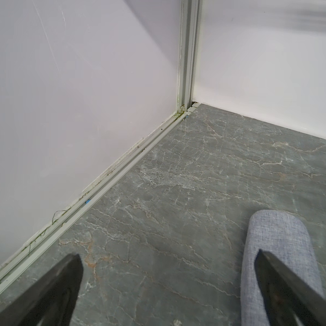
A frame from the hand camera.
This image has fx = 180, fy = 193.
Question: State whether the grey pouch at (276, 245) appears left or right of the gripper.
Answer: The answer is right.

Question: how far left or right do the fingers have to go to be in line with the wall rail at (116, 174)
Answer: Roughly 7.8 cm left.

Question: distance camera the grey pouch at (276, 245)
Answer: Depth: 19.3 cm.

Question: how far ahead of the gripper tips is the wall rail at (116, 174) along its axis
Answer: 20.4 cm from the fingertips.

